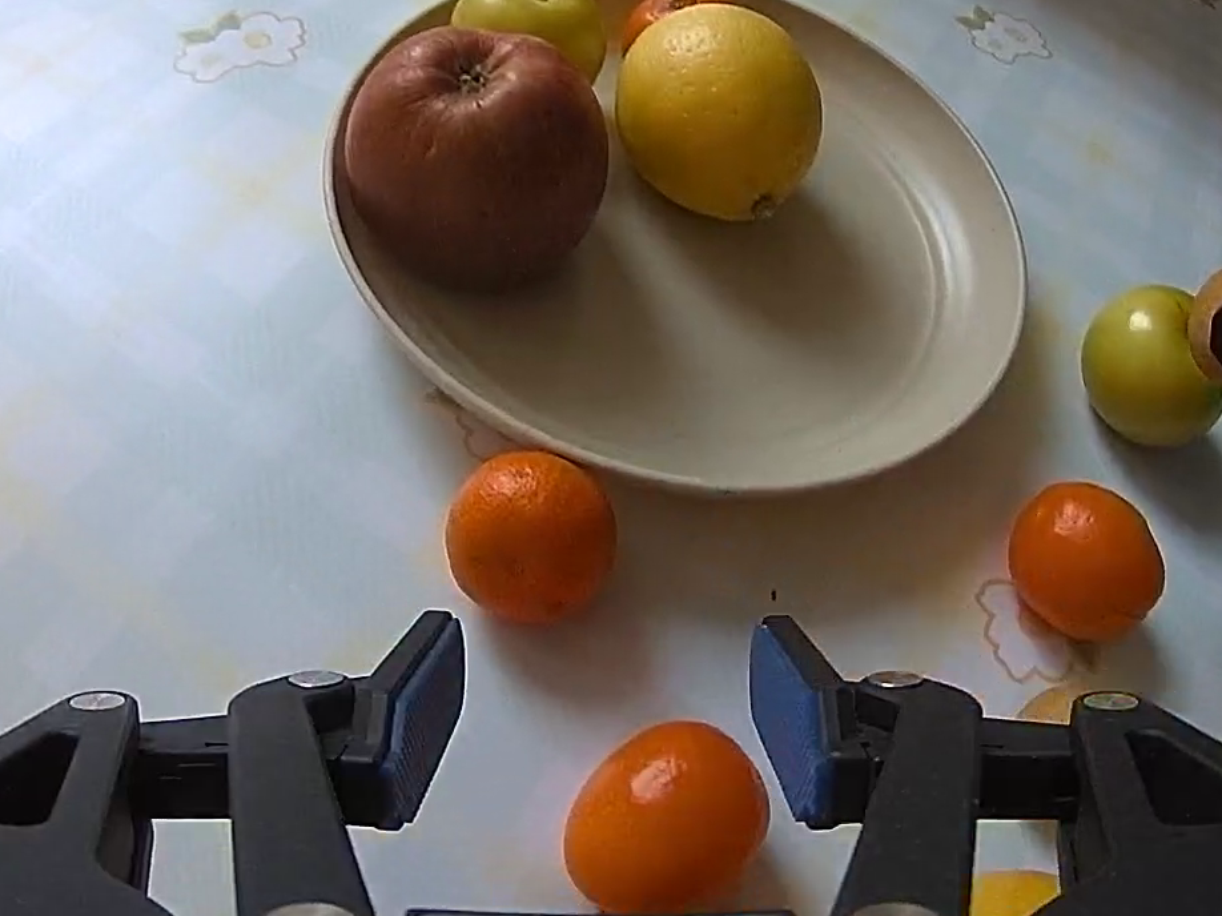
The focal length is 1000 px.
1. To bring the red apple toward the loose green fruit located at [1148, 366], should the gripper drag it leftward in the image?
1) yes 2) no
2
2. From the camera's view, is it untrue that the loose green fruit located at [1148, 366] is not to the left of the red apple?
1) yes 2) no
2
